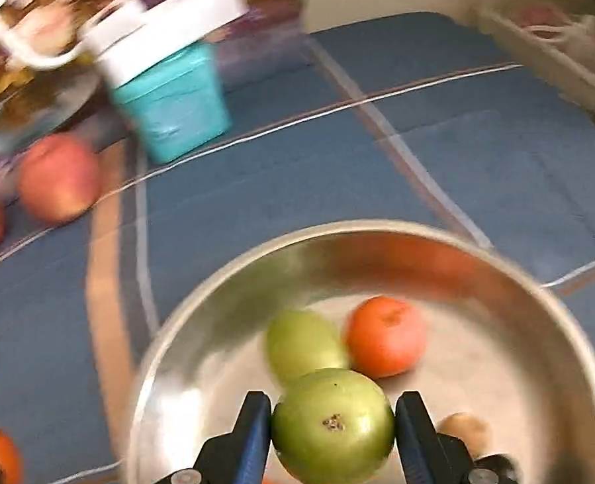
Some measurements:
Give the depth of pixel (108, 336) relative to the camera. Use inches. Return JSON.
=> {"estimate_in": 9.5}
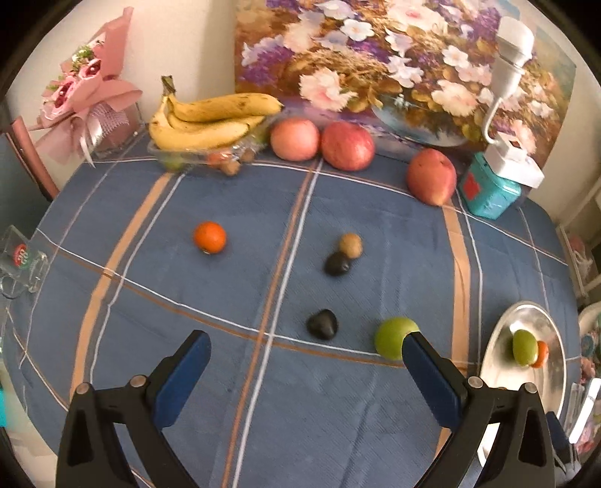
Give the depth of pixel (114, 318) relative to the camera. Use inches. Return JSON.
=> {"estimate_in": 7.8}
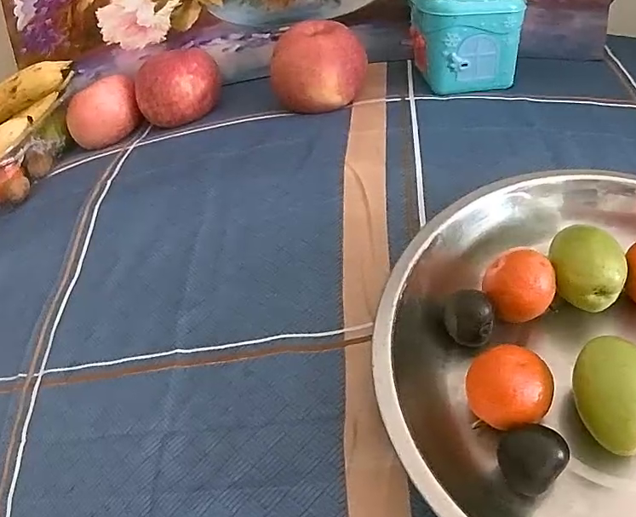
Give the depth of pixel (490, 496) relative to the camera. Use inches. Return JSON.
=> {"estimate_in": 7.0}
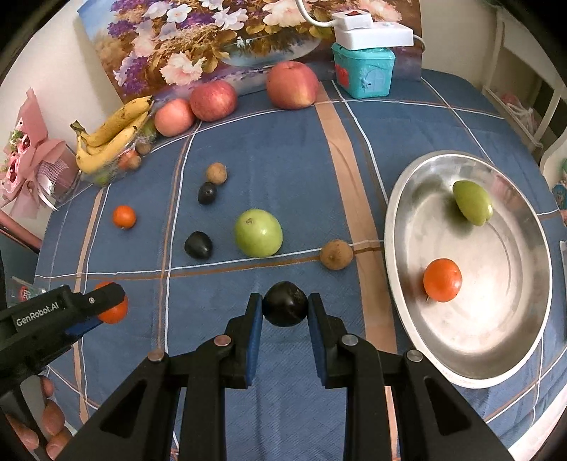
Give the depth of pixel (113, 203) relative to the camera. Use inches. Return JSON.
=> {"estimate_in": 11.5}
